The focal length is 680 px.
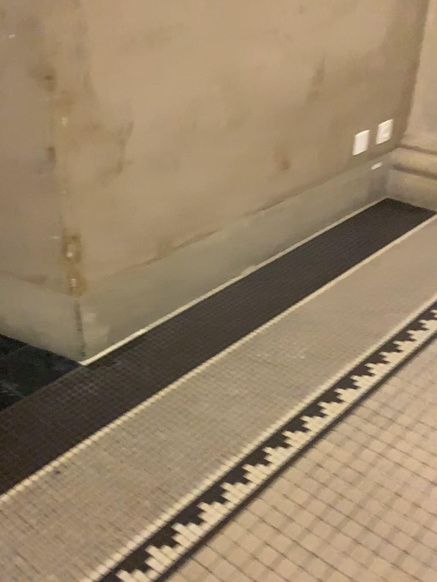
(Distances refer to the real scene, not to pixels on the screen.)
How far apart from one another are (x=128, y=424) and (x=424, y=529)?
0.73 m

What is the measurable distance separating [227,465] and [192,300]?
0.78 metres

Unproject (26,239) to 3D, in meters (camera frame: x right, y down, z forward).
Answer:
(-0.52, -0.14, 1.81)

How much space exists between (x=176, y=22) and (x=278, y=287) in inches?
36.3

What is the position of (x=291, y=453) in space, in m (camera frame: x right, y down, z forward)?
(0.17, 0.39, 1.62)

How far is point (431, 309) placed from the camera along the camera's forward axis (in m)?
2.21

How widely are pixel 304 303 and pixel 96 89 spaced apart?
3.18 ft

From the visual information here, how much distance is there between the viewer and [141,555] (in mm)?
1346

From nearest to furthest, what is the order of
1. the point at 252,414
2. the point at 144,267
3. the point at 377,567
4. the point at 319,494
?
the point at 377,567, the point at 319,494, the point at 252,414, the point at 144,267

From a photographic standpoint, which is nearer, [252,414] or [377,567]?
[377,567]

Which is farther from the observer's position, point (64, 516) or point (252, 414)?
point (252, 414)

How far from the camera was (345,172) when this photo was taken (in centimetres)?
277

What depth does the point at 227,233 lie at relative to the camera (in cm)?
229

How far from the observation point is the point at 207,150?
2.05m

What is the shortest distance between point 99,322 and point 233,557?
0.83 meters

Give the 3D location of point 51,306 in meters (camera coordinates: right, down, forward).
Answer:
(-0.47, 0.04, 1.87)

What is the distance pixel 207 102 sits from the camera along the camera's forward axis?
6.52 ft

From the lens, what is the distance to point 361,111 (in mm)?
2710

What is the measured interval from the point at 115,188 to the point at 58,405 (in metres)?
0.59

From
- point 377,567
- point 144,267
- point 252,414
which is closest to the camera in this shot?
point 377,567

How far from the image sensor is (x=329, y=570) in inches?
52.3

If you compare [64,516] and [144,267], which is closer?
[64,516]

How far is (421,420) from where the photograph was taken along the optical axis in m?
1.74
